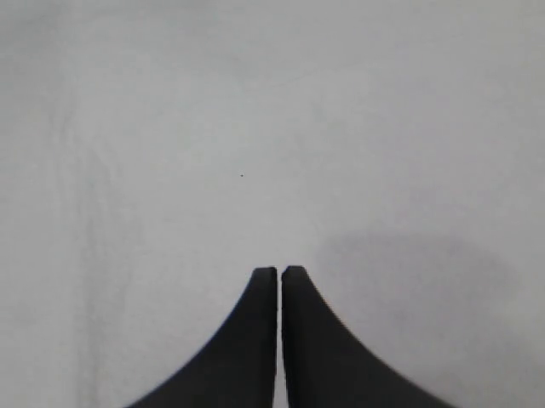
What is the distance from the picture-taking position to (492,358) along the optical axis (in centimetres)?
18.7

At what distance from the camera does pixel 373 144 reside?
0.276 m

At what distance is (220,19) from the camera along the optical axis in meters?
0.388

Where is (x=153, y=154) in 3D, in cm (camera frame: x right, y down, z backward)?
(-8.2, -2.2, -28.4)

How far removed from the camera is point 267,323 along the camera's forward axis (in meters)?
0.093

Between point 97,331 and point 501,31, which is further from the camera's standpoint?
point 501,31

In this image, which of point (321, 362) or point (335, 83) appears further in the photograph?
point (335, 83)

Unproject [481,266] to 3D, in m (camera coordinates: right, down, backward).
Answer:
(0.105, 0.041, -0.216)

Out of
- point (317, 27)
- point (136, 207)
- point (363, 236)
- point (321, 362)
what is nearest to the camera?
point (321, 362)

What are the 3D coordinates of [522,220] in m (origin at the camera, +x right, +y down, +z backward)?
(0.135, 0.018, -0.232)

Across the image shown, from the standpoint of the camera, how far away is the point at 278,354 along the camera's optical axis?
19.2cm

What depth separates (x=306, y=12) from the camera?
38.6 centimetres

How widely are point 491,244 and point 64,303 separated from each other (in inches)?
8.88

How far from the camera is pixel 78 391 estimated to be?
0.190 metres

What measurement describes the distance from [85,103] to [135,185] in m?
0.103

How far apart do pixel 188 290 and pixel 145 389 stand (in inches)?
1.93

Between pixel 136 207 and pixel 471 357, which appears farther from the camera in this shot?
pixel 136 207

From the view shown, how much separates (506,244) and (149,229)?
196 mm

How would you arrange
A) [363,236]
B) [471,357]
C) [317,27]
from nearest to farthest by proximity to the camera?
[471,357] → [363,236] → [317,27]

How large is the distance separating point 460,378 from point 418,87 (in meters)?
0.202

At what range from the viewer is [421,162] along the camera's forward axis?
0.864 ft

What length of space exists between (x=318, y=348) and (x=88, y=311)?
171 millimetres

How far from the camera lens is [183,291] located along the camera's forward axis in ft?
0.713
